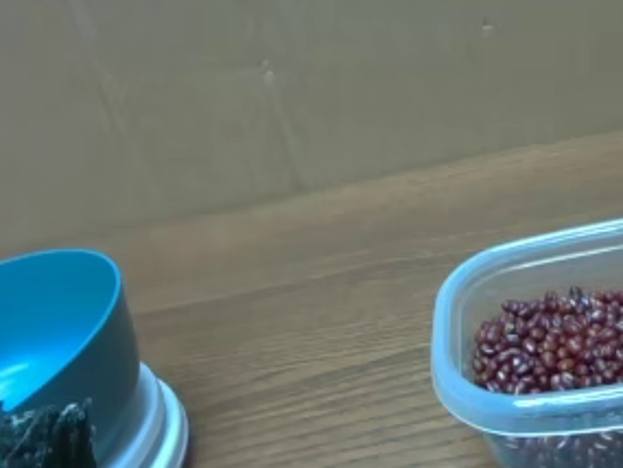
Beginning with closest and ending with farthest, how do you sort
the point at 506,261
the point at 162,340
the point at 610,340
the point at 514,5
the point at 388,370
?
the point at 610,340
the point at 506,261
the point at 388,370
the point at 162,340
the point at 514,5

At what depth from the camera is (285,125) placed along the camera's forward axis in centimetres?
64.2

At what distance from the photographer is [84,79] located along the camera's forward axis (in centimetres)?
65.7

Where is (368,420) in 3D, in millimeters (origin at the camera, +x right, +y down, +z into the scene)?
(31, 97, 377)

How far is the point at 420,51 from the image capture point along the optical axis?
1.927ft

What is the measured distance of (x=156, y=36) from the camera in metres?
0.625

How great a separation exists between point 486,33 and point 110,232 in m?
0.402

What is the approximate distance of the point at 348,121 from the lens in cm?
62.9

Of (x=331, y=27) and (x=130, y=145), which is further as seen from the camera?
(x=130, y=145)

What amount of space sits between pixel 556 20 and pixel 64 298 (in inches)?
16.35

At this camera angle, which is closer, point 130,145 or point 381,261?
point 381,261

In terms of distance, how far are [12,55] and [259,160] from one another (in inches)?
8.93

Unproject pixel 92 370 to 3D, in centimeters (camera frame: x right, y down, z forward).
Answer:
(-9.0, 5.7, 32.6)

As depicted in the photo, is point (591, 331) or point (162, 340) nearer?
point (591, 331)

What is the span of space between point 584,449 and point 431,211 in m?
0.312

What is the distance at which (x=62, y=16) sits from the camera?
0.632 meters

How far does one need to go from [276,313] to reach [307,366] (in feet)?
0.232

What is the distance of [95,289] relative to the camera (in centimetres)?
40.4

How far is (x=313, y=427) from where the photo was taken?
38.6cm

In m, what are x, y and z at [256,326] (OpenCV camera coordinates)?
(-0.034, 0.061, 0.491)

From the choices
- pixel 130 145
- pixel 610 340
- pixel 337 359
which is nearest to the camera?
pixel 610 340

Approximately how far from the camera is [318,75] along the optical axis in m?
0.614

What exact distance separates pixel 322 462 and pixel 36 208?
1.551 ft
